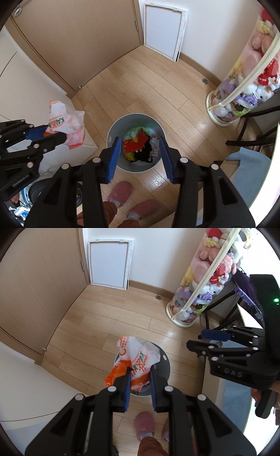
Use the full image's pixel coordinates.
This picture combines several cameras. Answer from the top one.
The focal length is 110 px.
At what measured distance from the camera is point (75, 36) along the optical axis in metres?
0.476

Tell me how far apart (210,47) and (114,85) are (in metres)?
0.775

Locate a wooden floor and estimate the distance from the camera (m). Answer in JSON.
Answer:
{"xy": [157, 84], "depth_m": 0.759}

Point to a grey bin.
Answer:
(112, 138)

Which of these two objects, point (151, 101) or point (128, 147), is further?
point (151, 101)

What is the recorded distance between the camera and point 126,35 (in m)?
0.751

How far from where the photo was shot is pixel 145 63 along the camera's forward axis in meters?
0.850

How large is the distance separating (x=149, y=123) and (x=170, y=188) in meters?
0.427

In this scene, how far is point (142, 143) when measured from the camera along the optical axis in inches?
22.53

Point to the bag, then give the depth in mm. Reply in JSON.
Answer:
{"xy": [65, 121], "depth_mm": 111}

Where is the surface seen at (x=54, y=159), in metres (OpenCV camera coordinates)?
(-0.403, 0.220, 0.357)

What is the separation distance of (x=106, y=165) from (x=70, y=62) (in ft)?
2.693

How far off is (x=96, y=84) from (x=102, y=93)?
0.123 m

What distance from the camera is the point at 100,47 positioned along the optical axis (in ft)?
2.261

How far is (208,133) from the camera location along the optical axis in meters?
0.591

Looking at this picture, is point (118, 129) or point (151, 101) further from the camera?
point (151, 101)

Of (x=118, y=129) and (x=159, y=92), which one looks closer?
(x=118, y=129)

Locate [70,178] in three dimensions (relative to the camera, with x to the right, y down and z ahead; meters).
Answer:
(-0.048, 0.045, 0.052)

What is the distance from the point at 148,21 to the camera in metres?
0.678

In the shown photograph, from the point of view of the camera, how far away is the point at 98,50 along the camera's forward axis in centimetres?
70.2
